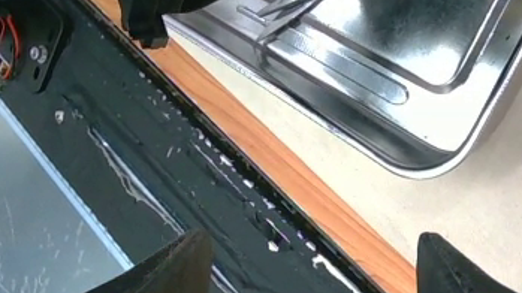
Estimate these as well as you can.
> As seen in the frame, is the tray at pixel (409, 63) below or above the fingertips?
The tray at pixel (409, 63) appears above the fingertips in the frame.
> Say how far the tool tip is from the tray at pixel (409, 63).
Estimated at 6.8 inches.
